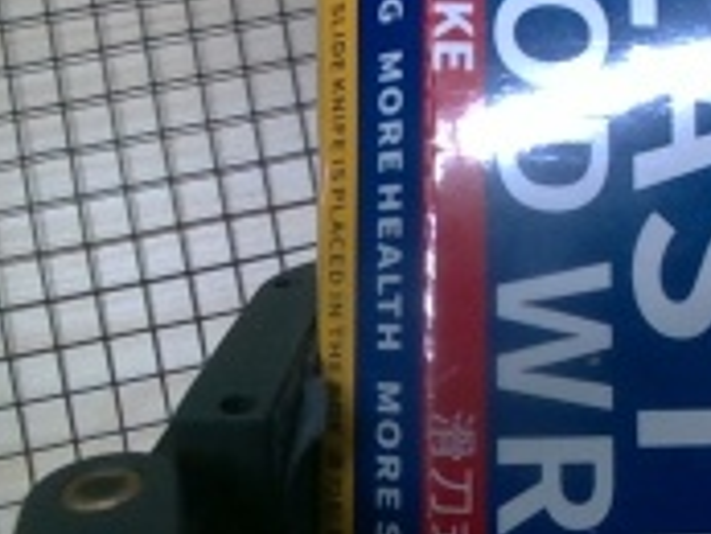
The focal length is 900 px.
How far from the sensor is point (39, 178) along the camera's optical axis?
0.26 meters

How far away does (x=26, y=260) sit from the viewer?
257 mm

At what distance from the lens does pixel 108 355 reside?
0.26 meters

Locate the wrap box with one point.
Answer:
(643, 186)

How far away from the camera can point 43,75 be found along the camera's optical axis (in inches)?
10.23

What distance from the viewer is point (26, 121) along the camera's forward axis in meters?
0.26

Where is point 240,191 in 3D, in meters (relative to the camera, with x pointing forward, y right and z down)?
(0.254, -0.031, -0.021)

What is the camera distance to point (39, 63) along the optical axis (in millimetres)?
260

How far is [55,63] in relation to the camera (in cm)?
26.0

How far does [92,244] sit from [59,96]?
0.04m

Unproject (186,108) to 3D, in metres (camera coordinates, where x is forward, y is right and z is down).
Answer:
(0.257, -0.045, -0.044)

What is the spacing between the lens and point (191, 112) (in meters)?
0.26

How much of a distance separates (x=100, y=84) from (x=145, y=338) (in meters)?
0.07

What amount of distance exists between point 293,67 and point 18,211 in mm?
84

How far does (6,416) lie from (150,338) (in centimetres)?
4.3
